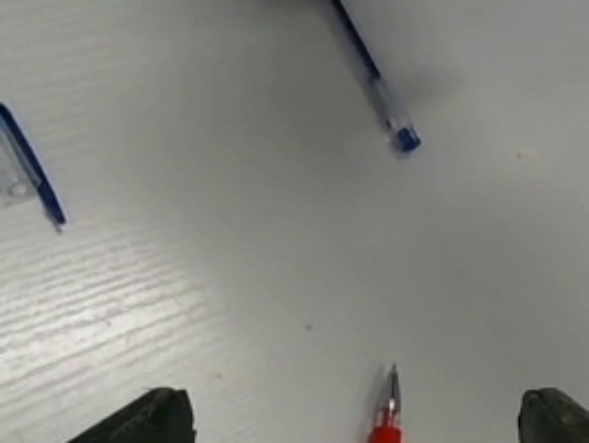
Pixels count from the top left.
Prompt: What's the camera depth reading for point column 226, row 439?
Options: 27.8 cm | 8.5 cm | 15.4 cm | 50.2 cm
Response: 27.8 cm

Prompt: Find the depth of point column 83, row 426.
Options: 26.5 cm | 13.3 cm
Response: 26.5 cm

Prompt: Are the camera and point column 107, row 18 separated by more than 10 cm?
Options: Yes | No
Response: Yes

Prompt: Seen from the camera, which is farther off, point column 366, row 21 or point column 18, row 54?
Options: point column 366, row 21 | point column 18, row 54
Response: point column 366, row 21

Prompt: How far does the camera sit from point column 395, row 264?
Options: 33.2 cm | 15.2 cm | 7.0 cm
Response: 33.2 cm

